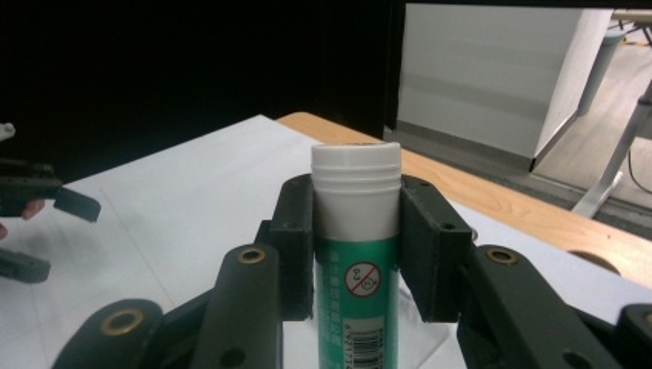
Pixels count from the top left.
- nearest pick (point (558, 231), the tube near (357, 254)): The tube near (357, 254)
- nearest pick (the white cap near (355, 162), point (609, 191)): The white cap near (355, 162)
- nearest pick (point (475, 288), point (397, 113)): Point (475, 288)
